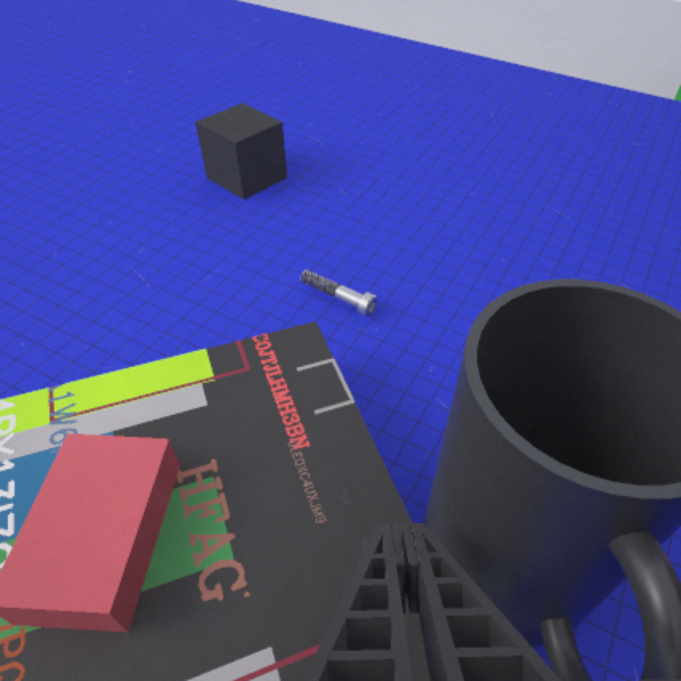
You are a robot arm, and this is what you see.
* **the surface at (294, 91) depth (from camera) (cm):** 50
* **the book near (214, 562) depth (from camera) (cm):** 18
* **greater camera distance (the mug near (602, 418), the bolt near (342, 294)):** bolt
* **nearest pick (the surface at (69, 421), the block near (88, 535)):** block near (88, 535)
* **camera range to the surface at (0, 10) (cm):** 63
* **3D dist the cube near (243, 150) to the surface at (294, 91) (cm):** 17
